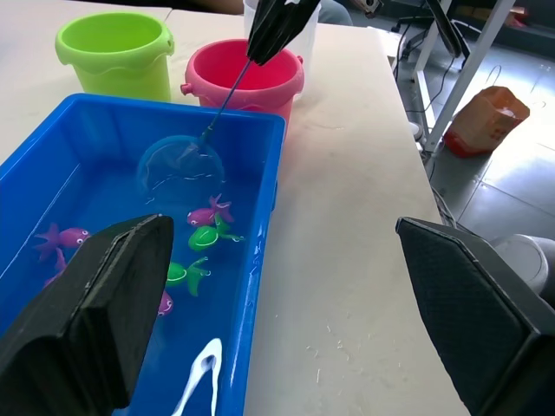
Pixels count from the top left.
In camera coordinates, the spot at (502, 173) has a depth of 1388 mm.
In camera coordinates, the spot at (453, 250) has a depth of 73 mm.
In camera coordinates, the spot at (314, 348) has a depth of 214 mm.
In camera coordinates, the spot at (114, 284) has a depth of 61 mm.
